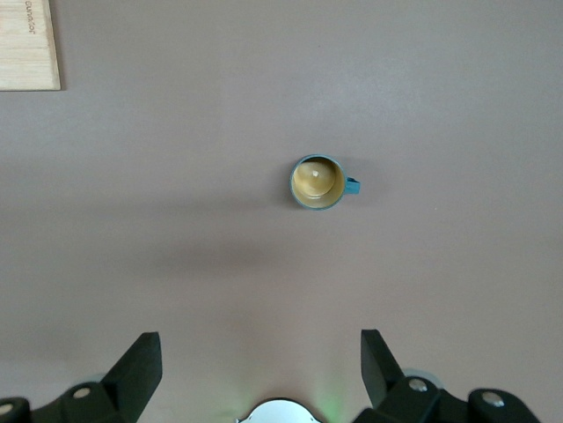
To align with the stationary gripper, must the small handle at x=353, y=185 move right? no
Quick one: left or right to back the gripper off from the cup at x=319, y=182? left
